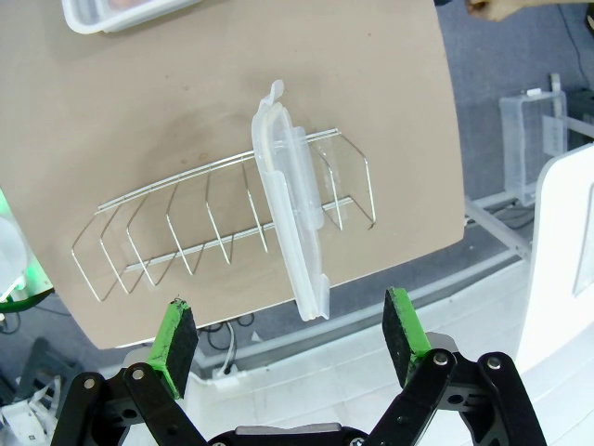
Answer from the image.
Looking at this photo, what's the depth of the spot at pixel (43, 314), in cm? Just the number.
140.0
Measure how far the spot at pixel (43, 314) and the spot at pixel (205, 270) are from each other. (in cm) Just the number.
162.9
In this picture, how far from the camera is the spot at pixel (472, 32), in cm? Just the number.
114.7
Give me the depth of the spot at pixel (205, 270). (in cm) Just the number.
41.9
Work out how far the spot at pixel (504, 31) is from the camera's viewpoint. (in cm) Just the number.
115.3
